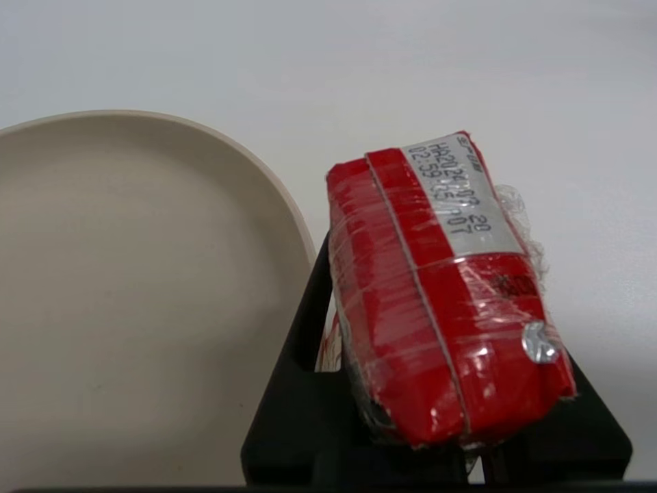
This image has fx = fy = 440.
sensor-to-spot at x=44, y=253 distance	9 inches
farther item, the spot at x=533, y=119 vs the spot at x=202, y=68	The spot at x=202, y=68
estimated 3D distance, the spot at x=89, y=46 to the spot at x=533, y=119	11 inches
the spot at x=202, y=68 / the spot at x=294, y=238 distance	6 inches
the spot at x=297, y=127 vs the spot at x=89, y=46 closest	The spot at x=297, y=127
